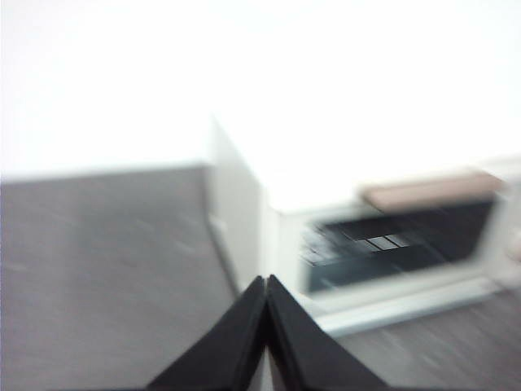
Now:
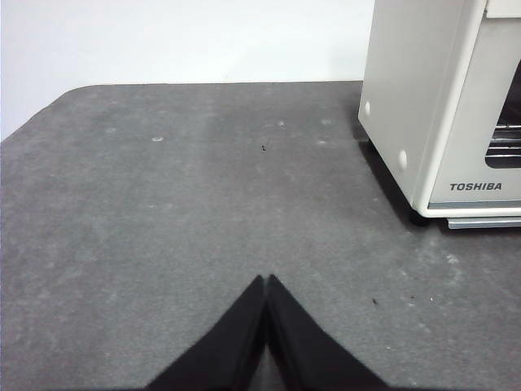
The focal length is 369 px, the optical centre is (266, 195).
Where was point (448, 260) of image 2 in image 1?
hidden
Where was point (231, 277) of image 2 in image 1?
out of view
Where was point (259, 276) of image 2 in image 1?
on the gripper
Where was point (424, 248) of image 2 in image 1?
hidden
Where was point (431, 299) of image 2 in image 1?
out of view
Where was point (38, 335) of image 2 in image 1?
out of view
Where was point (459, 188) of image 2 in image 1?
hidden
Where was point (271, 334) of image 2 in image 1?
on the gripper
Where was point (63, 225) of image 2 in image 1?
out of view
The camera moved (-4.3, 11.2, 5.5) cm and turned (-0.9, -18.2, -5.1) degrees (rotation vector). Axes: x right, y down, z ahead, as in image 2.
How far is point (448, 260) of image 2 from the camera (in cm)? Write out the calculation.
Same point in image 1: hidden, so can't triangulate
Depth by eye: about 30.3 cm
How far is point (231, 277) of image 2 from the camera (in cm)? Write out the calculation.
Same point in image 1: out of view, so can't triangulate
Depth by eye: about 28.9 cm
